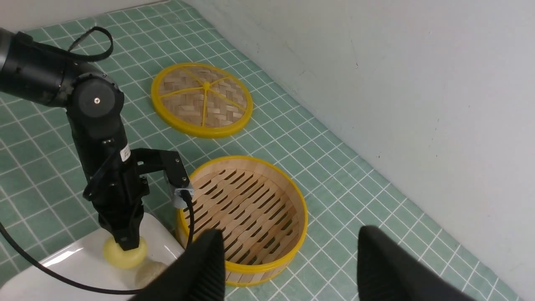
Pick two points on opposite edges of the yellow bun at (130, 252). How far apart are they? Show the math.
Actual span ≈ 6.0 cm
Edge pixels: (102, 252), (146, 253)
Span in pixels = √((146 - 102)² + (253 - 252)²) = 44 px
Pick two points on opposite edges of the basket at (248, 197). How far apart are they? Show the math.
Actual span ≈ 23.4 cm
Edge pixels: (246, 156), (254, 284)
Span in pixels = √((254 - 246)² + (284 - 156)²) = 128 px
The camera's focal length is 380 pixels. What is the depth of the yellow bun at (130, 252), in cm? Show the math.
Distance = focal length × actual span / span in pixels = 380 × 6.0 / 44 = 51.8 cm
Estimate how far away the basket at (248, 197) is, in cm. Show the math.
Distance = focal length × actual span / span in pixels = 380 × 23.4 / 128 = 69.5 cm
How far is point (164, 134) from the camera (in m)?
0.791
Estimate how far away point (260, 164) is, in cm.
72.3
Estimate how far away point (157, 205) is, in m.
0.678
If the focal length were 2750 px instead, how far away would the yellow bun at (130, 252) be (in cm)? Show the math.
Distance = focal length × actual span / span in pixels = 2750 × 6.0 / 44 = 375.0 cm
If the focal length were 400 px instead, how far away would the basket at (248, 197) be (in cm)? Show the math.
Distance = focal length × actual span / span in pixels = 400 × 23.4 / 128 = 73.1 cm
